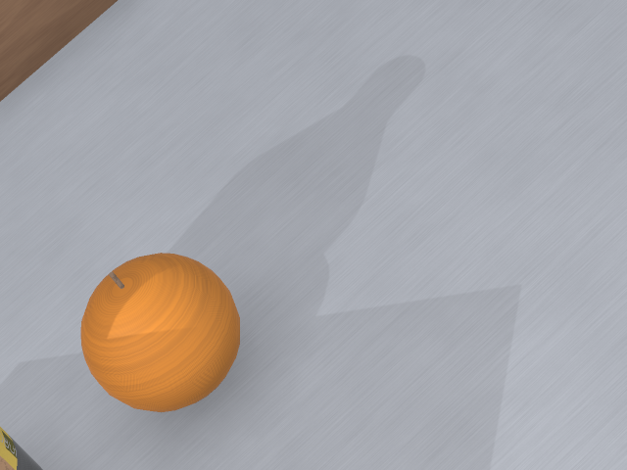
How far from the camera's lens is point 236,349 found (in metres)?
0.868

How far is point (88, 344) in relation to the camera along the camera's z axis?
0.855 metres

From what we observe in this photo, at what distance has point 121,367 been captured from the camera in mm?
843

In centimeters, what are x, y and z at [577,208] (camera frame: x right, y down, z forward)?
(12.6, -1.3, 84.8)

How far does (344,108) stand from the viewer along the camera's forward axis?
98.6 centimetres

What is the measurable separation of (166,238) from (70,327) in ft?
0.236

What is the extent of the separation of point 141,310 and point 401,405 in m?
0.131

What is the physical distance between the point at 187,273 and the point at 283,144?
15.9cm

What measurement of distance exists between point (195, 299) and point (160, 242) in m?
0.145

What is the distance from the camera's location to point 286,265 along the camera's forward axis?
0.921 meters

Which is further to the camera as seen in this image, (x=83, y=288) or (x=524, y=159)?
(x=83, y=288)

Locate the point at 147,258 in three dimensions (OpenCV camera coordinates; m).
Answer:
(-0.081, 0.011, 0.867)

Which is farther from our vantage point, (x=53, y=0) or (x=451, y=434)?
(x=53, y=0)

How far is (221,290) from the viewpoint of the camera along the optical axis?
33.96 inches

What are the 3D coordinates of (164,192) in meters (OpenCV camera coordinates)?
(-0.085, -0.024, 1.014)

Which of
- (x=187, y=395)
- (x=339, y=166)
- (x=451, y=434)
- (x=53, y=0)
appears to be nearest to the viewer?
(x=451, y=434)

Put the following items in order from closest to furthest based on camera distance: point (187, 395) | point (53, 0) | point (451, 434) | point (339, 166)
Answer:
point (451, 434) < point (187, 395) < point (339, 166) < point (53, 0)

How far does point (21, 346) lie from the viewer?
983mm

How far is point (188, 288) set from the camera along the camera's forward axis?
0.848 metres

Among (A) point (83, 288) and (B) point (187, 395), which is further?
(A) point (83, 288)

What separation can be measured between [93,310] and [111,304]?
0.040 ft

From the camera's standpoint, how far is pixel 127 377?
0.844 m

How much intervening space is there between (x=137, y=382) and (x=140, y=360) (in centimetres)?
1.2
